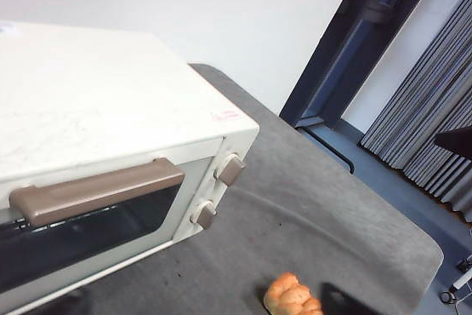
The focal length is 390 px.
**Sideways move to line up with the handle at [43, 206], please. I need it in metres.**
Looks like 0.102 metres left.

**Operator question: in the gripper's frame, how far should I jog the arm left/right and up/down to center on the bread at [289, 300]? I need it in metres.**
It's 0.105 metres right and 0.218 metres down.

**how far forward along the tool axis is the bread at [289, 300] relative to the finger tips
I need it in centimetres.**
31.2 centimetres.

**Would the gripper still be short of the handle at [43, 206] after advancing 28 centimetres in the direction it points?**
no

